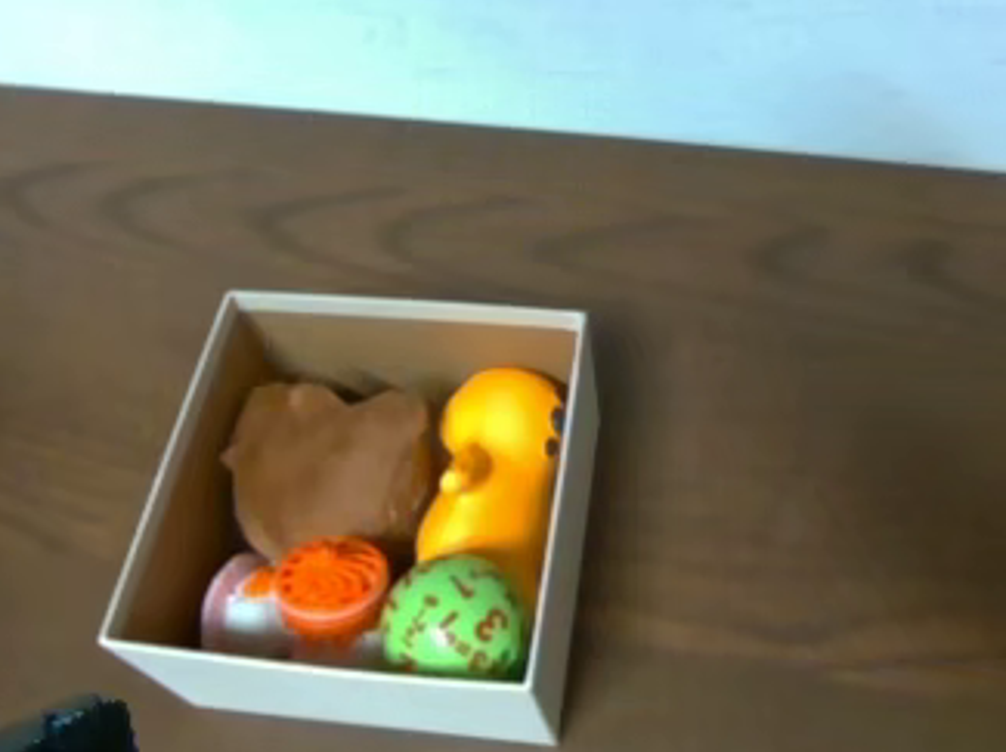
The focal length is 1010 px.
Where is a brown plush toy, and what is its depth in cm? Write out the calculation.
Location: (323, 456)
Opposite edges: (230, 471), (431, 471)
Size in the image = 431 − 230 = 201 px
True size ≈ 9.8 cm
Distance from the camera = focal length × true size / size in the image = 1010 × 9.8 / 201 = 49.2 cm
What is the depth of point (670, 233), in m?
0.65
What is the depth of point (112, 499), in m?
0.57
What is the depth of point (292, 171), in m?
0.69
